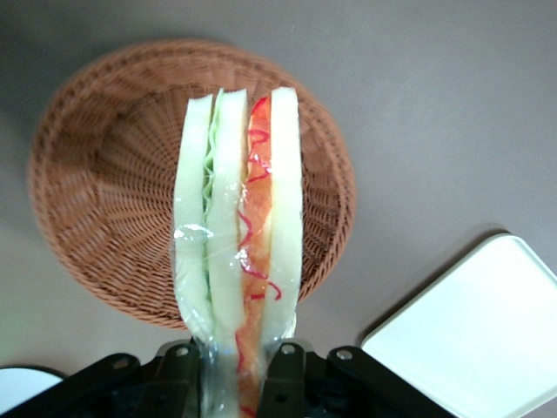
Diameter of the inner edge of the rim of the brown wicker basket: 26.4 cm
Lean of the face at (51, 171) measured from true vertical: 38 degrees
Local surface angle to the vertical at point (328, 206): 28 degrees
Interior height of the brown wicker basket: 4.7 cm
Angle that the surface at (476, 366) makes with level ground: 0 degrees
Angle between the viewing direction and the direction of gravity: 26 degrees
